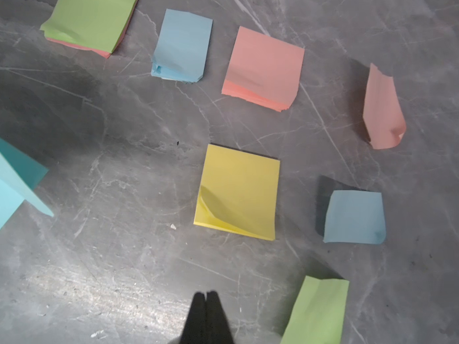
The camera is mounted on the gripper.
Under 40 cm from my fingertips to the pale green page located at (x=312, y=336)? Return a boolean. true
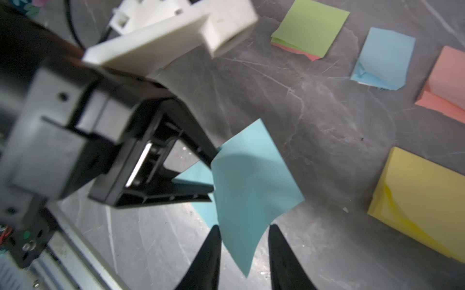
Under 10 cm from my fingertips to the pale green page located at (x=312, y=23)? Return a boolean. false
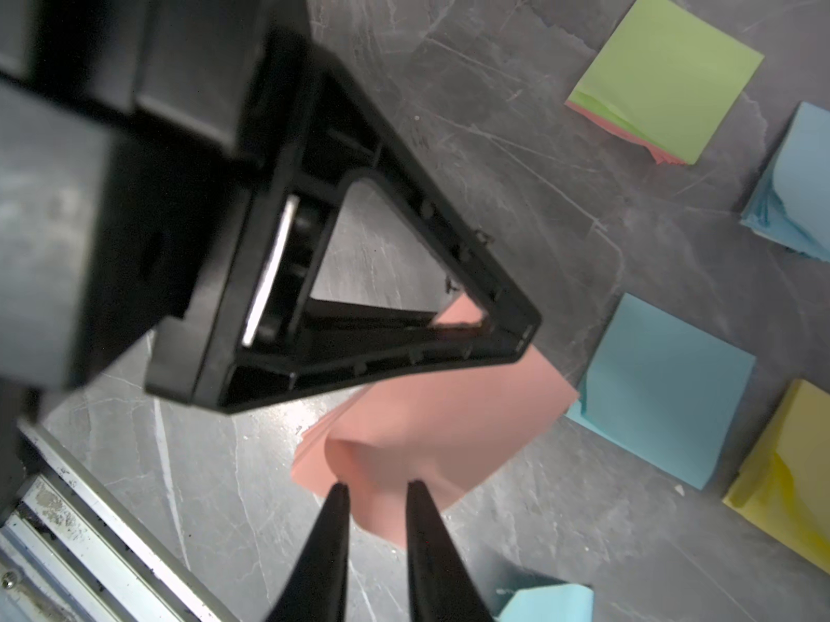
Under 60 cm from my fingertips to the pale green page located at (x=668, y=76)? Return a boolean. true
